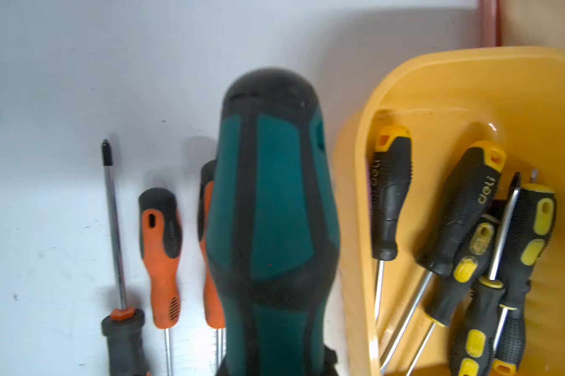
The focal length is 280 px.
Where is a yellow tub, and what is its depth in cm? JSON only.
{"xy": [526, 97], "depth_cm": 18.7}
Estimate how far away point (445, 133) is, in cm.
21.4
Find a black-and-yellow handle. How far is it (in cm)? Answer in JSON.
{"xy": [531, 226], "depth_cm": 18.6}
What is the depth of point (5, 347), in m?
0.178
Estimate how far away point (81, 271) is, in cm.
18.1
